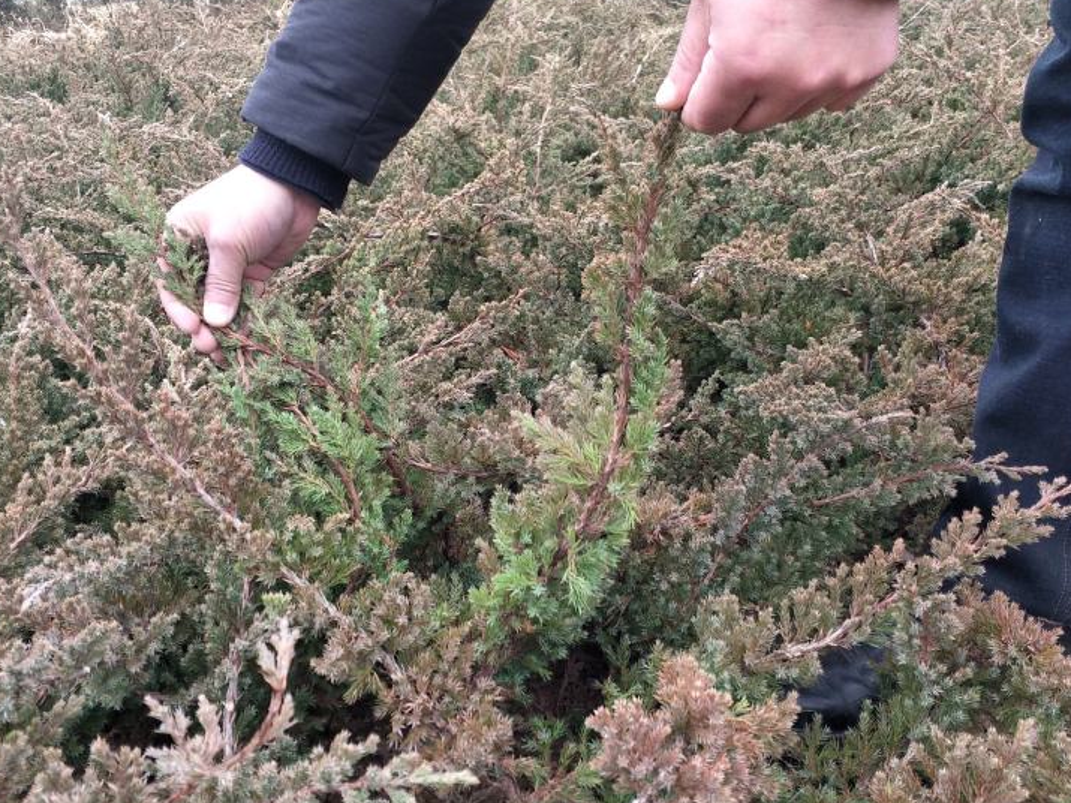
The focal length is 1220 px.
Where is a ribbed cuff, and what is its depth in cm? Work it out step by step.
Pixel: (295, 168)
Endpoints: (247, 144), (345, 194)
Span in the image = √((345 − 247)² + (194 − 144)²) = 110 px
True span ≈ 9.0 cm
Depth = focal length × true span ÷ span in the image = 1220 × 9.0 ÷ 110 = 99.8 cm
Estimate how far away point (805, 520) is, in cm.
103.8
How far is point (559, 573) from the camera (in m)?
0.911
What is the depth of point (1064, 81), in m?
1.017
